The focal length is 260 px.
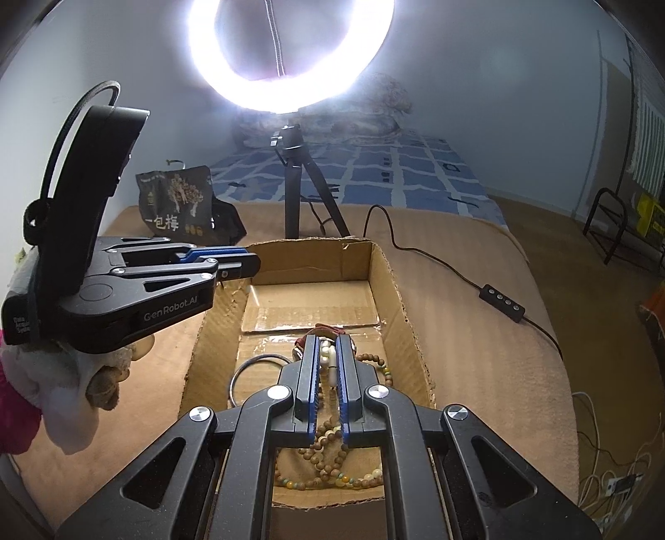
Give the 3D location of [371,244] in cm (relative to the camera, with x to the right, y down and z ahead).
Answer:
(5.2, -3.8, 29.7)

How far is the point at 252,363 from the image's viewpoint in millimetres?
243

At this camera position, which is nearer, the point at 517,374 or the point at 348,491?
the point at 348,491

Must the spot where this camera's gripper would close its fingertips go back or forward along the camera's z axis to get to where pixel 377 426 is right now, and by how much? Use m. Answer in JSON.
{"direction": "back", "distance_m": 0.065}

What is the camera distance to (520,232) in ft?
3.390

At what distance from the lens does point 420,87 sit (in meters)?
1.064

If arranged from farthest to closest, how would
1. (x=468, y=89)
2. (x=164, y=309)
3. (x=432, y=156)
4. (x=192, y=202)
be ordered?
(x=468, y=89), (x=432, y=156), (x=192, y=202), (x=164, y=309)

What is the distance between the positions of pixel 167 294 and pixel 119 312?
0.026m

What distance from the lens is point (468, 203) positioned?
536 millimetres

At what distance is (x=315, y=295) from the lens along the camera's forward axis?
31.1cm

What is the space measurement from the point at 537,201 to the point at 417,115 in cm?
101.2

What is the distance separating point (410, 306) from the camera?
29.7cm

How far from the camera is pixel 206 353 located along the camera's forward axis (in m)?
0.200

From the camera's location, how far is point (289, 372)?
9.2 cm

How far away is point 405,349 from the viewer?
0.204m

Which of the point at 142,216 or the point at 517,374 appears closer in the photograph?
the point at 517,374

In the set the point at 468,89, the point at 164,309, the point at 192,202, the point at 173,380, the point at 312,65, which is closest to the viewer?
the point at 164,309

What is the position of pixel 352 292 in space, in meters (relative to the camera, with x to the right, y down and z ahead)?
(0.030, 0.020, 0.313)

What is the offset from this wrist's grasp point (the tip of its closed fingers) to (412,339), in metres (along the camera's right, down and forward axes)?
(0.067, 0.014, 0.064)

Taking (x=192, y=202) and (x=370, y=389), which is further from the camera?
(x=192, y=202)

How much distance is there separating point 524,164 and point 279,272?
5.565 feet

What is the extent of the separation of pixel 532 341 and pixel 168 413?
426mm

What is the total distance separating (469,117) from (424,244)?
129.2 cm

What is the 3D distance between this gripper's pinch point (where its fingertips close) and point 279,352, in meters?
0.141

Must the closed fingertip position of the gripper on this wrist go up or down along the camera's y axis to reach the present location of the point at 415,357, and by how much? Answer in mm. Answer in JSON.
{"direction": "down", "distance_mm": 27}

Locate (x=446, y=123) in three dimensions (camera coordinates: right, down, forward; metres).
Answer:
(0.683, -0.878, 1.166)

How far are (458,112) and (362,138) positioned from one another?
0.728 m
